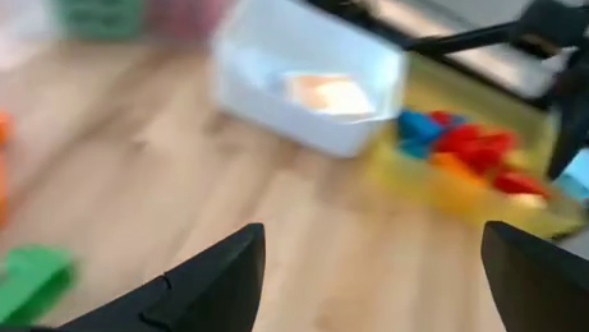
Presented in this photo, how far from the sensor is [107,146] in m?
0.40

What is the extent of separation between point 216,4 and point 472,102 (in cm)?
36.8

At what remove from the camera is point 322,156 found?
0.47 meters

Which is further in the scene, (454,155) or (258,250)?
(454,155)

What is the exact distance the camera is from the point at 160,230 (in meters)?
0.37

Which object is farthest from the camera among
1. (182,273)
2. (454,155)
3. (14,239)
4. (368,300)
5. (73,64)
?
(454,155)

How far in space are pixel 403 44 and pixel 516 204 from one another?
0.998ft

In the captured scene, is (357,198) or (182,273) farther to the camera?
(357,198)

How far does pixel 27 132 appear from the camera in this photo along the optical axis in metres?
0.39

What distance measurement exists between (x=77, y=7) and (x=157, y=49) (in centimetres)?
8.7

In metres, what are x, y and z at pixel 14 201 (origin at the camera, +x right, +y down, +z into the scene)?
(-0.219, 0.028, 0.350)

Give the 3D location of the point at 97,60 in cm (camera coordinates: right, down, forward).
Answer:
(-20.5, -11.1, 45.8)

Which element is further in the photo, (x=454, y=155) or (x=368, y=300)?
(x=454, y=155)

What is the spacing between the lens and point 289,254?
0.39 meters

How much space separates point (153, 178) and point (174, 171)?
0.064ft

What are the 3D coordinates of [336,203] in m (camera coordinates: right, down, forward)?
(0.046, 0.040, 0.437)

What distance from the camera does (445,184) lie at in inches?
17.21

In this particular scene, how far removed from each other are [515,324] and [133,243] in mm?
325

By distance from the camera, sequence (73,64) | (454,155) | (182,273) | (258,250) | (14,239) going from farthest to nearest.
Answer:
(454,155)
(73,64)
(14,239)
(258,250)
(182,273)

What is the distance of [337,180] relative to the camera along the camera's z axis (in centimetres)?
45.6

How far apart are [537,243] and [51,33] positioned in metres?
0.50

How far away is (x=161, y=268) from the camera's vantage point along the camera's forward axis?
13.73 inches

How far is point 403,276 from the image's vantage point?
406 mm
